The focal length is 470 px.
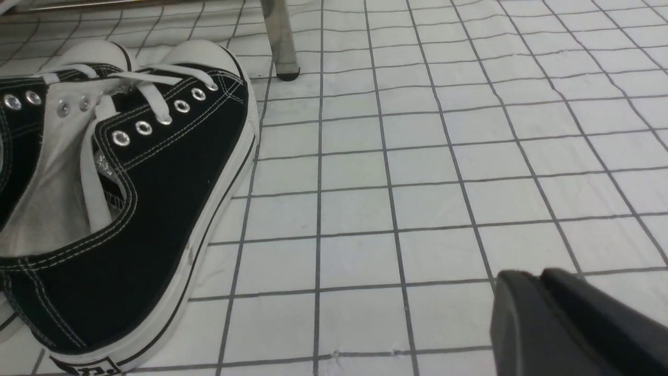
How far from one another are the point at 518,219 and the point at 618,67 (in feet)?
0.665

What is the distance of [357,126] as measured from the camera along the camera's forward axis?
1.190ft

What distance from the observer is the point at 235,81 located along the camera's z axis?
1.141 feet

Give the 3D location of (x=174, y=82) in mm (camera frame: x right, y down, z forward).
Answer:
(-111, -75, 312)

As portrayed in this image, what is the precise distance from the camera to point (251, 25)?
0.506 meters

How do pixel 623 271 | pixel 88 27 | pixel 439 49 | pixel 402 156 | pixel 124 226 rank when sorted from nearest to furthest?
pixel 124 226, pixel 623 271, pixel 402 156, pixel 439 49, pixel 88 27

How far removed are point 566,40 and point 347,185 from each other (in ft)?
0.872

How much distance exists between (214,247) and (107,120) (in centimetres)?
9.3

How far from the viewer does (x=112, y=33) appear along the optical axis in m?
0.521

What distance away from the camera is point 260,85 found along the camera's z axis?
1.370ft

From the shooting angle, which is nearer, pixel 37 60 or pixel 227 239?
pixel 227 239

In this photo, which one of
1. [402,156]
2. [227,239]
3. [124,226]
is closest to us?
[124,226]

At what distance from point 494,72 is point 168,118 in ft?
0.874

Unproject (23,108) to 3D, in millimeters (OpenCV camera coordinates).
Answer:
(-180, -50, 266)

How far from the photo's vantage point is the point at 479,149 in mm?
333

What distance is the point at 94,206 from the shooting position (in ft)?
0.822

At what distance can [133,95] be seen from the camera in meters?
0.290

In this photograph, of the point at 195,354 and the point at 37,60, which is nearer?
the point at 195,354

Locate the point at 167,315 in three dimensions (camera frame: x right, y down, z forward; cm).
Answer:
(-8.9, 6.0, 23.9)

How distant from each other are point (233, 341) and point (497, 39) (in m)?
0.358

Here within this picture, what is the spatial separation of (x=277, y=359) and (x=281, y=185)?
4.95 inches

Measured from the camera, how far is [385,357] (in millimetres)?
230
